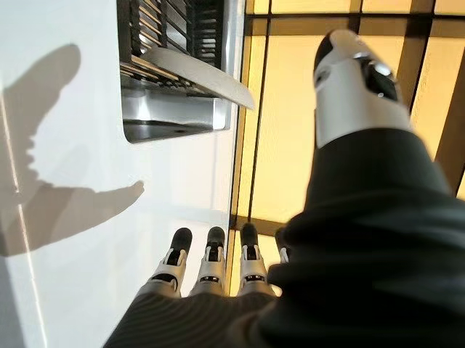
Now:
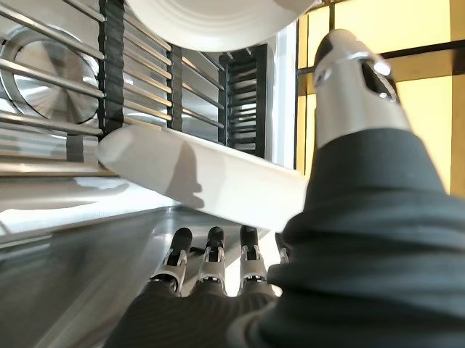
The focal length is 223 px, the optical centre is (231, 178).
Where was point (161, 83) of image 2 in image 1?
[154, 15]
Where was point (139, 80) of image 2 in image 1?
[143, 13]
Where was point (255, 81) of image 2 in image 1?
[214, 20]
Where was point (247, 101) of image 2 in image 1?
[208, 36]
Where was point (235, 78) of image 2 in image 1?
[199, 15]
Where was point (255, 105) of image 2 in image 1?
[214, 40]
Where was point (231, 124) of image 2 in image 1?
[195, 53]
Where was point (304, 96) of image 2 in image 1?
[250, 36]
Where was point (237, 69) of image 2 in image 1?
[200, 8]
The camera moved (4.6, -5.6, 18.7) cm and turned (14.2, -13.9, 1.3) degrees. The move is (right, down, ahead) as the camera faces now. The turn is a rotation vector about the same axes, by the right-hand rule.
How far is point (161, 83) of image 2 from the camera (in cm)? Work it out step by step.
Match in image 1: (154, 15)
Lens distortion: small
With the camera's turn undone = (154, 15) rotated by (-14.2, 13.9, -1.3) degrees = (214, 94)
Shift in x = 214 − 161 = 53 px
Pixels from centre = 214 − 231 = -17 px
Depth = (focal length × move right − pixels from centre × move ahead) ÷ shift = (223 × 4.6 − (-17) × 18.7) ÷ 53 = (1025.8 − (-317.9)) ÷ 53 = 1343.7 ÷ 53 = 25.4 cm
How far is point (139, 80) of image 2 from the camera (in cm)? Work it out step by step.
Match in image 1: (143, 13)
Lens distortion: small
With the camera's turn undone = (143, 13) rotated by (-14.2, 13.9, -1.3) degrees = (206, 94)
Shift in x = 206 − 139 = 67 px
Pixels from centre = 206 − 231 = -25 px
Depth = (focal length × move right − pixels from centre × move ahead) ÷ shift = (223 × 4.6 − (-25) × 18.7) ÷ 67 = (1025.8 − (-467.5)) ÷ 67 = 1493.3 ÷ 67 = 22.3 cm
